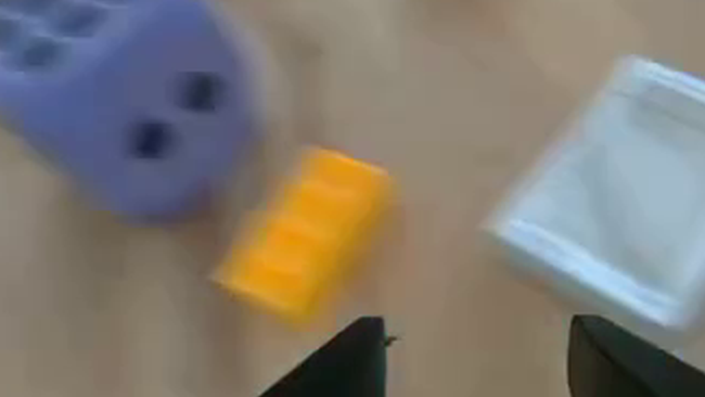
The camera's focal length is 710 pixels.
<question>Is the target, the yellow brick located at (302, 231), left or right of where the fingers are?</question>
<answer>left</answer>
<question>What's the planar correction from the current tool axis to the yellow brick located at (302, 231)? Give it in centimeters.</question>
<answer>4.8 to the left, 3.4 down</answer>
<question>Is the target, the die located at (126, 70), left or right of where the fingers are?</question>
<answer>left</answer>
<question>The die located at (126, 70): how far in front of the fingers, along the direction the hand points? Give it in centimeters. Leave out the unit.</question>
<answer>15.1</answer>
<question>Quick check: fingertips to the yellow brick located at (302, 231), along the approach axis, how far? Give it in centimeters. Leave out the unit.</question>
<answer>13.7</answer>
